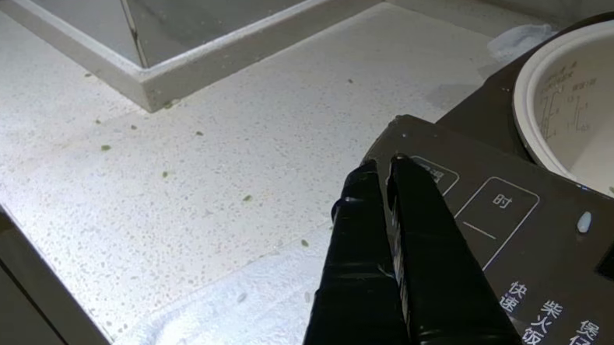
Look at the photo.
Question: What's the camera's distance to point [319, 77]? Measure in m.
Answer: 0.616m.

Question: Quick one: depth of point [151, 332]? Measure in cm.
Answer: 35.6cm.

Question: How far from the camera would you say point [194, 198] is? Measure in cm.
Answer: 46.9cm.

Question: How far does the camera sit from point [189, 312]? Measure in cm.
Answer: 36.6cm.

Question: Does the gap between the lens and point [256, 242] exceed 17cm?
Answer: Yes.

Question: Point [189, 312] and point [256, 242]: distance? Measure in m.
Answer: 0.081m.

